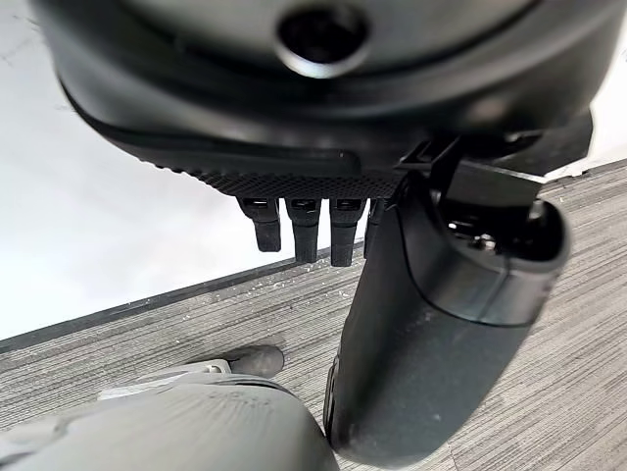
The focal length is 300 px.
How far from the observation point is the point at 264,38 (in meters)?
0.045

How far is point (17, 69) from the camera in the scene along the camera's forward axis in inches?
6.07

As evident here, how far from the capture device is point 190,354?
0.527 m

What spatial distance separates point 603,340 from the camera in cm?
79.3

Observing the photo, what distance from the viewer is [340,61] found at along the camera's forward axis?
4.8 cm

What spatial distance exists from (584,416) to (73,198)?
108.5 centimetres

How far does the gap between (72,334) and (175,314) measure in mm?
157

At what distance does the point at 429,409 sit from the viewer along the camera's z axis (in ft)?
0.223

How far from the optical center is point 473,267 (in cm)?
5.0

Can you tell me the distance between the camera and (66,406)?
47.2 cm

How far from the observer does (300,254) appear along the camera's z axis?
0.568 feet

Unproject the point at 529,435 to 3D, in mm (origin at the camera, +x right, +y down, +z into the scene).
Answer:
(461, 431, 676)

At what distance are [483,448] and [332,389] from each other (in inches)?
29.33

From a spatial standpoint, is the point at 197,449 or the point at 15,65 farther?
the point at 15,65

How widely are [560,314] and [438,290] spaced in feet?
3.030

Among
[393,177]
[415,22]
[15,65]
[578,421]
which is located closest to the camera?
[415,22]

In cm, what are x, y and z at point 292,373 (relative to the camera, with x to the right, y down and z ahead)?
(-6.7, 24.3, 56.9)

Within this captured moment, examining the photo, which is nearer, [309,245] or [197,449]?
[197,449]

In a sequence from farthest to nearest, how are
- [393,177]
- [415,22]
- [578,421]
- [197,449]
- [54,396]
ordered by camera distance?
[578,421]
[54,396]
[197,449]
[393,177]
[415,22]

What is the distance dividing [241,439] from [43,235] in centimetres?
29.1

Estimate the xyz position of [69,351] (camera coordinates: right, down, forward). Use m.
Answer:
(-0.424, 0.173, 0.486)

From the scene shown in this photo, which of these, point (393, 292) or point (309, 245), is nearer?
point (393, 292)
